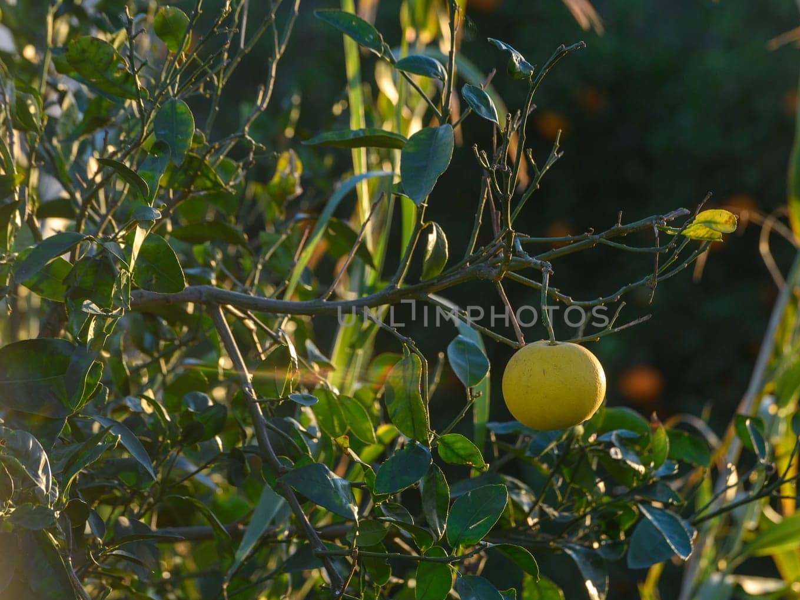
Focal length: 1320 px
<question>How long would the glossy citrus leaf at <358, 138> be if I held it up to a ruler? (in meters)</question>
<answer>0.075</answer>
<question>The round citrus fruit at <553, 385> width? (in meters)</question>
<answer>0.068</answer>
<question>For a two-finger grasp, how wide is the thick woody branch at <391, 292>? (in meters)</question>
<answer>0.010</answer>
